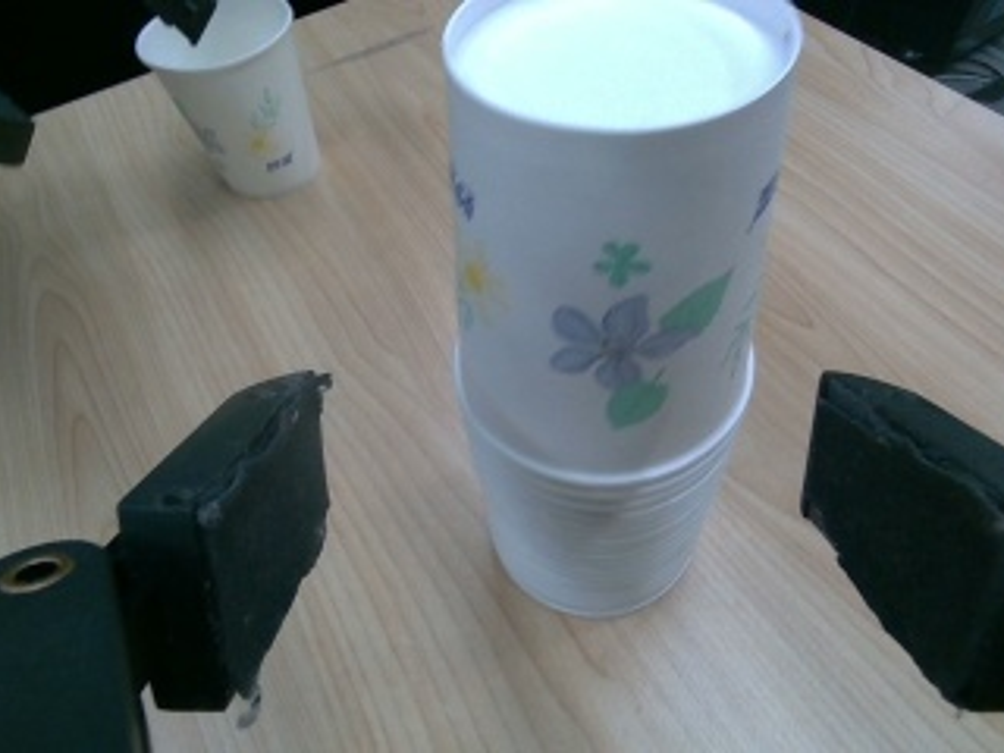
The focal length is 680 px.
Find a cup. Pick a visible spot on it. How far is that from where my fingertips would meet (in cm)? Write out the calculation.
Where the fingertips would meet: pixel (564, 415), depth ≈ 11.2 cm
Cup: pixel (230, 76), depth ≈ 30.6 cm
Ahead = object depth - fingertip depth = 30.6 - 11.2 = 19.4 cm
Right of the fingertips ≈ -13.5 cm
Down from the fingertips ≈ -14.1 cm
Total distance = sqrt(ahead^2 + right^2 + down^2) = sqrt(19.4^2 + (-13.5)^2 + (-14.1)^2) = 27.5 cm
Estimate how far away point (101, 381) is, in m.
0.303
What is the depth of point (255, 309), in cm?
32.1
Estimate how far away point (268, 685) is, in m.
0.223
